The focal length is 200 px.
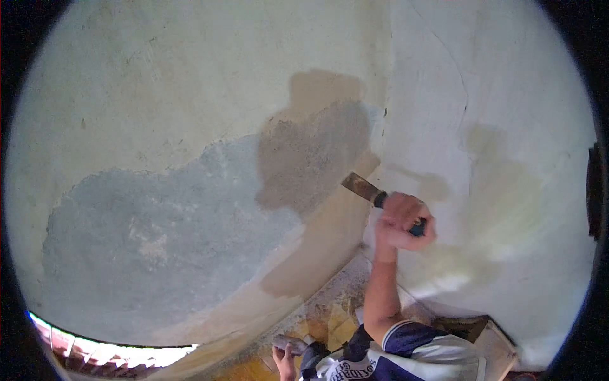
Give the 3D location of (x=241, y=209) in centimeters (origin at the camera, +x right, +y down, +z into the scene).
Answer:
(-10.4, 2.9, 30.7)

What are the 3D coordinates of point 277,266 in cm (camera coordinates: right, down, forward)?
(-8.1, 22.3, 55.3)

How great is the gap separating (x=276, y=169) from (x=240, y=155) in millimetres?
77

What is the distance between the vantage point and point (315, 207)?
485 millimetres

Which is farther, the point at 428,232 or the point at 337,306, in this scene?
the point at 337,306

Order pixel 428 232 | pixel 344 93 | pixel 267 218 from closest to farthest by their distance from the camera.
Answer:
1. pixel 428 232
2. pixel 344 93
3. pixel 267 218

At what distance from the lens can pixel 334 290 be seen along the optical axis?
54.04 inches

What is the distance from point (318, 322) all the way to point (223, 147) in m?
1.52

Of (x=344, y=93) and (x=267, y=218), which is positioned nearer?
(x=344, y=93)

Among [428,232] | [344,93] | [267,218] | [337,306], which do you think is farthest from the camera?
[337,306]

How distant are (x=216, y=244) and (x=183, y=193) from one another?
134mm

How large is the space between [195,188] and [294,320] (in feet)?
4.79

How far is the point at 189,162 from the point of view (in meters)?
0.20

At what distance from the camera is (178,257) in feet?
0.84

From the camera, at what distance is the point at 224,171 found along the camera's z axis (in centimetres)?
24.0

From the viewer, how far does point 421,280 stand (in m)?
0.88

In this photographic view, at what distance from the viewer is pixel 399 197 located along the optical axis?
0.909 ft

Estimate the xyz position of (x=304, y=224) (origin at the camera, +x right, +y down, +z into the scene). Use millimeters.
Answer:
(-1, 84, 502)

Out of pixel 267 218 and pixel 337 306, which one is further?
pixel 337 306

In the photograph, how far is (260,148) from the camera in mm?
260

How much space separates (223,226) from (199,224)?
1.90 inches

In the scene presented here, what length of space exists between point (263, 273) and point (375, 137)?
489 millimetres

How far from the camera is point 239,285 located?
1.484 ft
